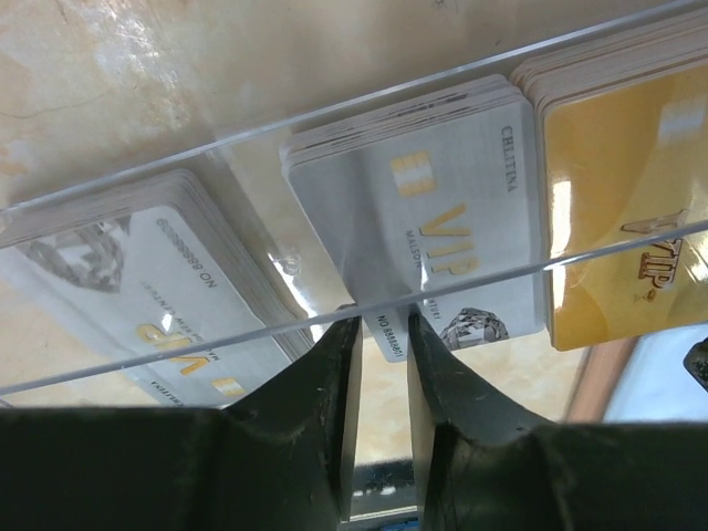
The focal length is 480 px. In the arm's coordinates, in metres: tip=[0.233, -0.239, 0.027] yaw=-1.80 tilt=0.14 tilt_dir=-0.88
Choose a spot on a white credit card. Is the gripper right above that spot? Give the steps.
White credit card: at (420, 205)
Where the gripper would land: (381, 327)
Gap right in the image ≈ 0.009 m
Gap up in the image ≈ 0.049 m
Image right, in the arm's axes = (cos(yaw), sin(yaw)) = (cos(-1.80), sin(-1.80)) = (-0.227, -0.974)
Image up, in the arm's axes = (-sin(yaw), cos(yaw)) = (0.974, -0.227)
Move = gap right × image right + gap up × image up = 0.009 × (-0.227, -0.974) + 0.049 × (0.974, -0.227) = (0.046, -0.020) m
New position = tip + move = (0.233, -0.239) + (0.046, -0.020) = (0.279, -0.259) m
Distance to move = √(0.046² + (-0.020)²) = 0.050 m
Lined up (within 0.02 m)? 0.050 ≥ 0.02, so no
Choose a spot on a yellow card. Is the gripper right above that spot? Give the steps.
Yellow card: at (675, 149)
Where the gripper would land: (381, 327)
Gap right in the image ≈ 0.059 m
Gap up in the image ≈ 0.067 m
Image right, in the arm's axes = (cos(yaw), sin(yaw)) = (cos(-1.80), sin(-1.80)) = (-0.227, -0.974)
Image up, in the arm's axes = (-sin(yaw), cos(yaw)) = (0.974, -0.227)
Move = gap right × image right + gap up × image up = 0.059 × (-0.227, -0.974) + 0.067 × (0.974, -0.227) = (0.052, -0.073) m
New position = tip + move = (0.233, -0.239) + (0.052, -0.073) = (0.285, -0.312) m
Distance to move = √(0.052² + (-0.073)²) = 0.090 m
Lined up (within 0.02 m)? 0.090 ≥ 0.02, so no
